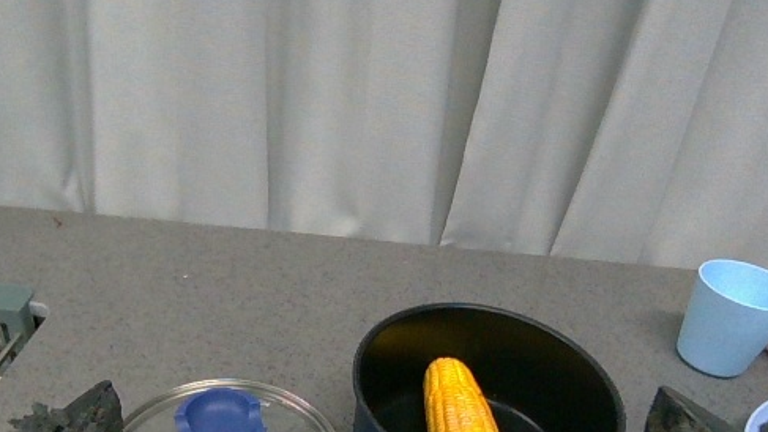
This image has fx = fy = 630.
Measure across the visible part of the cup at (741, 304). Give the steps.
Actual size ≈ 10.4 cm
Edge pixels: (718, 376), (754, 266)
Apparent size = √((754 − 718)² + (376 − 266)²) = 116 px
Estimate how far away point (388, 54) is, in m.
0.60
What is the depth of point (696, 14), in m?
0.55
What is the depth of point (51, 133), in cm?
68.2
